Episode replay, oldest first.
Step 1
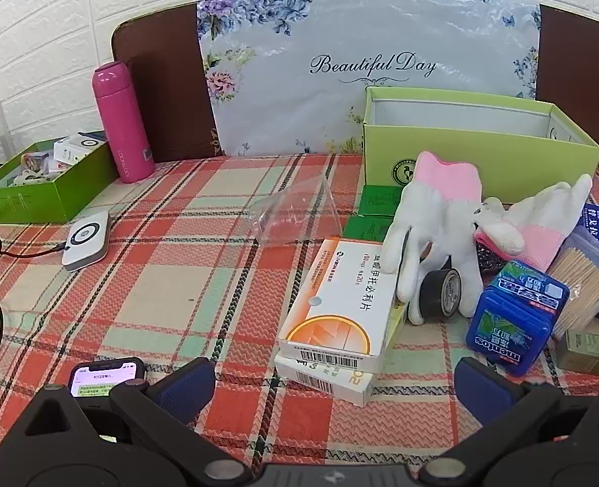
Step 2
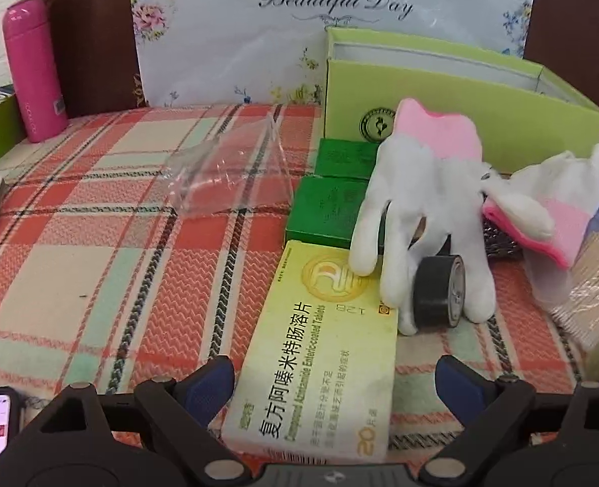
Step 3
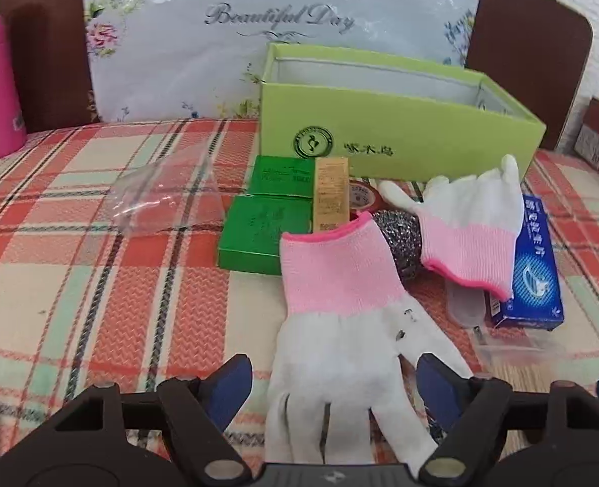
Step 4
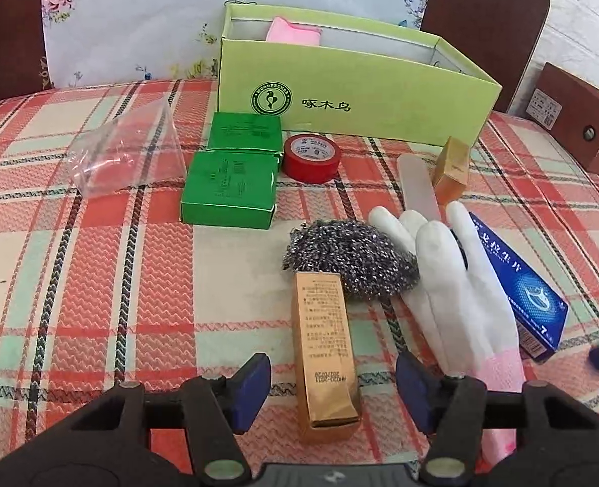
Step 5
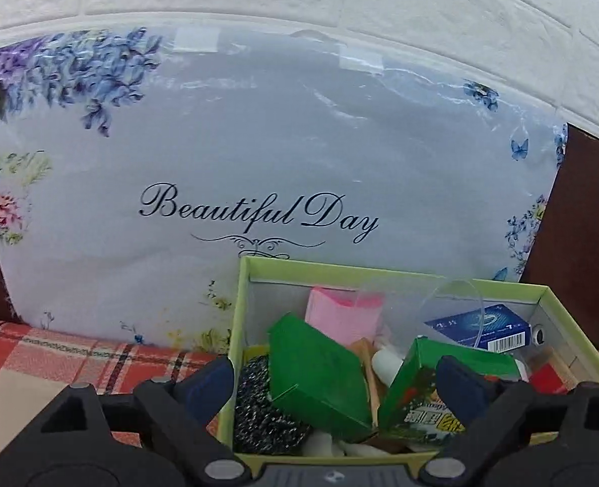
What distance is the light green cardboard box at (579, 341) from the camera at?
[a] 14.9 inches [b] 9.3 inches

[b]

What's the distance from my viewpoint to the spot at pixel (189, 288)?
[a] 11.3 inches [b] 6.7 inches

[a]

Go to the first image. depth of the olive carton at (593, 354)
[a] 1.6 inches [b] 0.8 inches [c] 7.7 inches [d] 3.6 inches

[c]

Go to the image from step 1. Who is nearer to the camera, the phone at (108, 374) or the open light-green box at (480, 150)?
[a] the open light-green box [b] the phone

[b]

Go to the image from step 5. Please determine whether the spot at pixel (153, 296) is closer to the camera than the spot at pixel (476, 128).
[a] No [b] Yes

[a]

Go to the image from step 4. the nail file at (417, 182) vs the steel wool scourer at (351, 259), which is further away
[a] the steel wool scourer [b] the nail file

[b]

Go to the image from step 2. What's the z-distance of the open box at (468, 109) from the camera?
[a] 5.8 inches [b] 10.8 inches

[b]

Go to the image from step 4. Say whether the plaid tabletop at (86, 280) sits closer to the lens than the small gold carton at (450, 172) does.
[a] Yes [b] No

[a]

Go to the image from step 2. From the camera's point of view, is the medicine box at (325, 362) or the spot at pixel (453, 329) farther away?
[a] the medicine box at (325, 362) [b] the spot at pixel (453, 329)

[b]

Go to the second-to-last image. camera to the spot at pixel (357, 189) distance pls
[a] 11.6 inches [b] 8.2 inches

[a]

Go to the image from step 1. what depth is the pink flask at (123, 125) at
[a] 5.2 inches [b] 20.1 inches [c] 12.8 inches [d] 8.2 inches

[b]

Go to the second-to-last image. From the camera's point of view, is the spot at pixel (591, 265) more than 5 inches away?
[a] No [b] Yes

[b]

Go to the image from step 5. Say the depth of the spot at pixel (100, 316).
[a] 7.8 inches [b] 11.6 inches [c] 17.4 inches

[b]

